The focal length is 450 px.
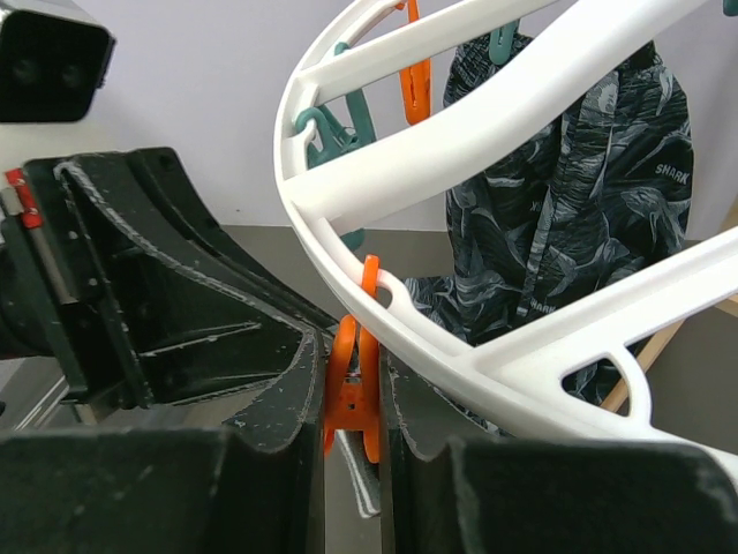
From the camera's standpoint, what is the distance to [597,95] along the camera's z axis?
11.31 inches

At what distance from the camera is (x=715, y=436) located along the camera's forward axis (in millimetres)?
468

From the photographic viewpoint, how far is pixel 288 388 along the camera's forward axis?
97 millimetres

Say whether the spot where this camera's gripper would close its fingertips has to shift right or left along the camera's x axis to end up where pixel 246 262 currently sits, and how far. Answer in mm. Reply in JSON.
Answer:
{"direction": "left", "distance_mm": 46}

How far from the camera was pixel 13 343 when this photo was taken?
0.19 metres

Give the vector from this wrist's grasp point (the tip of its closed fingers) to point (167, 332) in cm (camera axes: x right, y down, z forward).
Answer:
(-7.7, 0.1, 3.2)

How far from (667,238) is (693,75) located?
220mm

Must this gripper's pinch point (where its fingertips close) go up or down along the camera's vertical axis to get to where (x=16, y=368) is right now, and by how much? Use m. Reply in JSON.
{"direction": "down", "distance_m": 0.129}

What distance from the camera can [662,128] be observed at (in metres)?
0.31

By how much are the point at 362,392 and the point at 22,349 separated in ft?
0.55

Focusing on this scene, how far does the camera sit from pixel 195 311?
0.574 feet

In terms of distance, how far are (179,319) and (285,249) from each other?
61.6 cm

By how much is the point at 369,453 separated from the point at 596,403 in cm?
42.7

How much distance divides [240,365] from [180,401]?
0.090 feet

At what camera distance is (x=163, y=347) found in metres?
0.18

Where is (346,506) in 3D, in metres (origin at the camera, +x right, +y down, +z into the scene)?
(-0.025, 0.252, 0.503)

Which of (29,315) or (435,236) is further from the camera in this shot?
(435,236)

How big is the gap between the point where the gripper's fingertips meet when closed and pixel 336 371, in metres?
0.03

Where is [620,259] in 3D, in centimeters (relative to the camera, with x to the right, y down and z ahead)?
(20.1, -1.7, 35.8)

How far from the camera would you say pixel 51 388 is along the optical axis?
692 mm

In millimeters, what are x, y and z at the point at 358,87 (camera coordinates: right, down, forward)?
(-5, -85, 198)

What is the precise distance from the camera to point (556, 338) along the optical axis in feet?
0.34

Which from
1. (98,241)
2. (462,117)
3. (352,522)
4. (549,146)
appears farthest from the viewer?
(352,522)

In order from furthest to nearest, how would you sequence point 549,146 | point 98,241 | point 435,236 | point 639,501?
1. point 435,236
2. point 549,146
3. point 98,241
4. point 639,501

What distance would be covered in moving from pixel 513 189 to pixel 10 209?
1.120 feet

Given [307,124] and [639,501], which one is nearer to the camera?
[639,501]

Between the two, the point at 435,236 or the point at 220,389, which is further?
the point at 435,236
